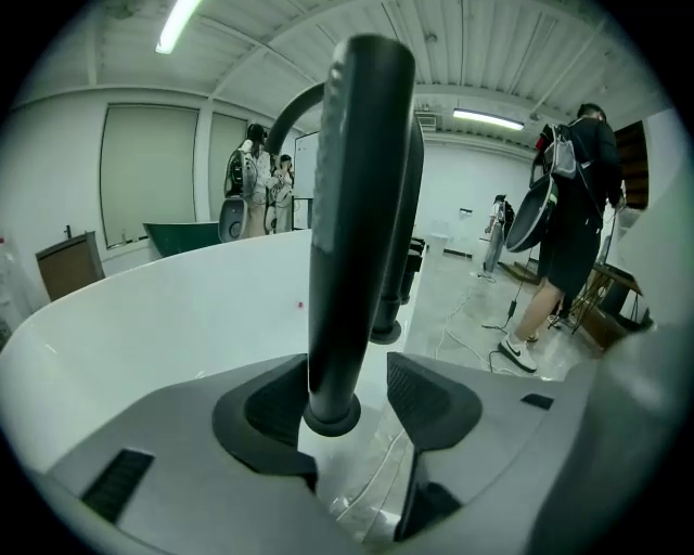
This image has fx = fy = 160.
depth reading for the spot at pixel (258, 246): 1008 millimeters
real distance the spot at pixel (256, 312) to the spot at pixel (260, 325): 104 millimeters
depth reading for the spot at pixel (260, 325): 1050 millimeters
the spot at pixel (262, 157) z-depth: 1704 millimeters
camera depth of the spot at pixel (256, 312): 1021 millimeters
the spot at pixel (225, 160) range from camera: 3097 millimeters
